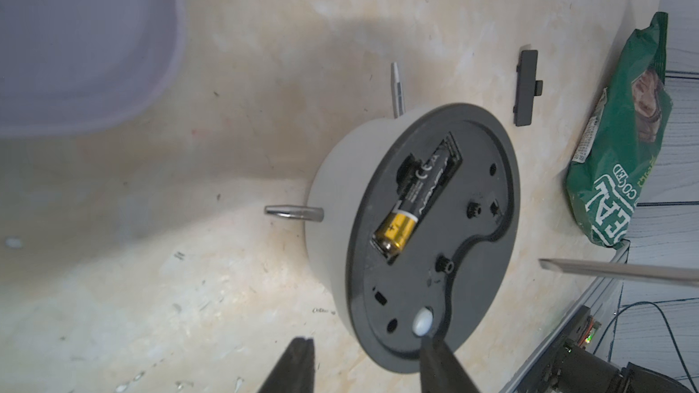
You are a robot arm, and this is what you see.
What's the horizontal offset of the loose black battery cover seen at (527, 87) from the tool tip in this view in centimeters? Digits only. Count right as positive. Answer: +13.9
In the approach direction, what's the distance between the fingertips and the loose black battery cover seen at (527, 87) in centimeters? Digits only. Answer: 18.5
